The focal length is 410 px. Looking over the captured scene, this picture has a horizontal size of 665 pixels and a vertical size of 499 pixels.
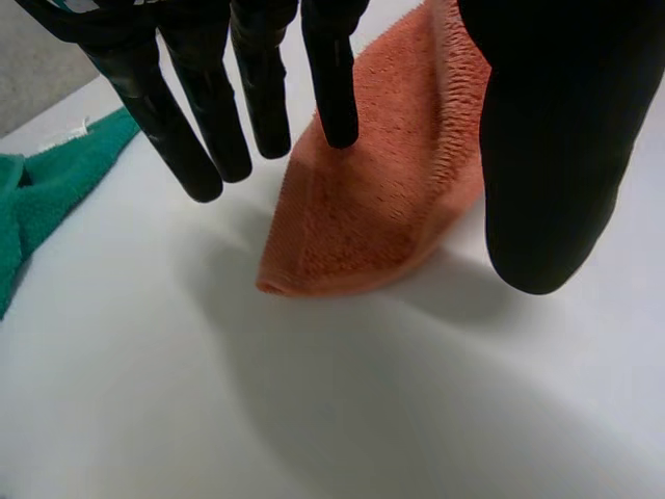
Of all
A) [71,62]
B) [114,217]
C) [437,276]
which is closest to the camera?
[437,276]

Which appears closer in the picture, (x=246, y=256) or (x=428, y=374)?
(x=428, y=374)

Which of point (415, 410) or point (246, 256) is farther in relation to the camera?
point (246, 256)

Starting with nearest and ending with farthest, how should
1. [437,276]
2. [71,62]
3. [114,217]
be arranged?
[437,276] < [114,217] < [71,62]

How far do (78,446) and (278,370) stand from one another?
0.274ft

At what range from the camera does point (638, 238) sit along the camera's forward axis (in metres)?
0.138

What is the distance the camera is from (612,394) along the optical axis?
11.4 cm

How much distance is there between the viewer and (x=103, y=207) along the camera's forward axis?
254 millimetres

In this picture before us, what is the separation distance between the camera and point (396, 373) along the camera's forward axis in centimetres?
13.5

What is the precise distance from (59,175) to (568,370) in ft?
1.056

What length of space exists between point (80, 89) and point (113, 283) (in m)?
0.445

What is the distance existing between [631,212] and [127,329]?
0.684ft

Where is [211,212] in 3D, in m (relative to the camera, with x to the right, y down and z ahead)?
(-0.065, -0.022, 0.217)

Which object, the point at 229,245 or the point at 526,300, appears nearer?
the point at 526,300

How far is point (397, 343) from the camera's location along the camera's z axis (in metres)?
0.141

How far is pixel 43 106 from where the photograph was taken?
51.3 cm

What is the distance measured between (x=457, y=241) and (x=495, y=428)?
0.226 feet

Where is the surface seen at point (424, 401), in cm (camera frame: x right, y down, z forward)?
(2.8, 4.7, 12.7)

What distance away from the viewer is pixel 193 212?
0.222 metres

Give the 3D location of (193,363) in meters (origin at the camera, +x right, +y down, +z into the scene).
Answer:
(-0.055, 0.044, 0.162)

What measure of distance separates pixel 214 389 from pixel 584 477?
11.9 cm

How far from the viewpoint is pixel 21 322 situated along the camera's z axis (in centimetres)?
20.8

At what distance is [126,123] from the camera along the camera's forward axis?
31.4 cm
